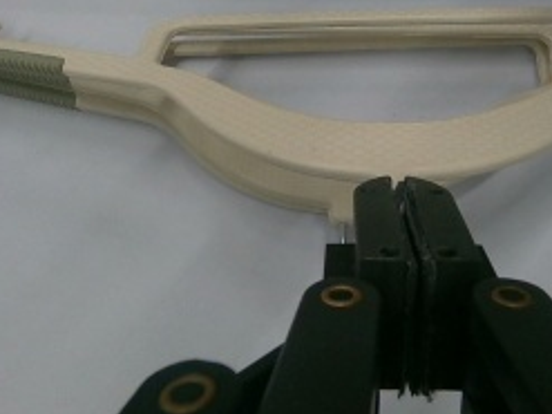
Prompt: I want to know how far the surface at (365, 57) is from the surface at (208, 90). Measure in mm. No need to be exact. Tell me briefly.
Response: Straight line: 71 mm.

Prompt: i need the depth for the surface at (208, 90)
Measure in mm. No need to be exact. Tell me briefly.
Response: Around 140 mm.

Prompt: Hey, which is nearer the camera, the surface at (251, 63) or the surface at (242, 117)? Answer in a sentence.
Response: The closer one is the surface at (242, 117).

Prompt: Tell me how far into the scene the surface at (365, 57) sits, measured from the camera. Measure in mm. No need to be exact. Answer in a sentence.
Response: It's roughly 180 mm from the lens.

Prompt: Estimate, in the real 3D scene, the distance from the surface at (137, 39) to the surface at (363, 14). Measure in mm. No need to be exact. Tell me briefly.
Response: Best guess: 90 mm.

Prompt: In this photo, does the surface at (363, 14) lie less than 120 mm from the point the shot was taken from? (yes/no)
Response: no

